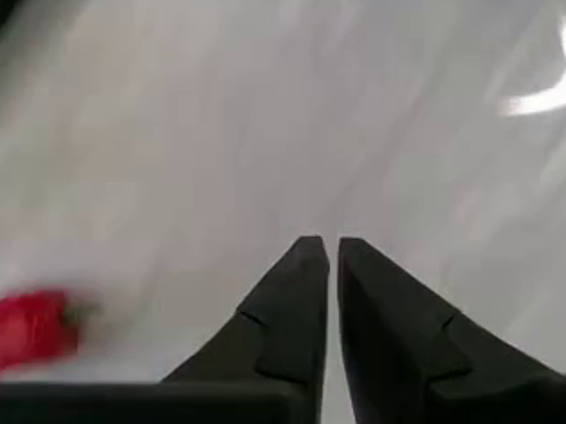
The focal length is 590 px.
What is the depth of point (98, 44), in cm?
21.8
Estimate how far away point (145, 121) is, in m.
0.213
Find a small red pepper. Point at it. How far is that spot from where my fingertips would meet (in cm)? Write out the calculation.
Where the fingertips would meet: pixel (337, 268), depth ≈ 11.0 cm
Small red pepper: pixel (24, 329), depth ≈ 18.8 cm
Ahead = object depth - fingertip depth = 18.8 - 11.0 = 7.8 cm
Right of the fingertips ≈ -9.4 cm
Down from the fingertips ≈ 3.4 cm
Straight-line distance = sqrt(ahead^2 + right^2 + down^2) = sqrt(7.8^2 + (-9.4)^2 + 3.4^2) = 12.7 cm
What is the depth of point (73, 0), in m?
0.220
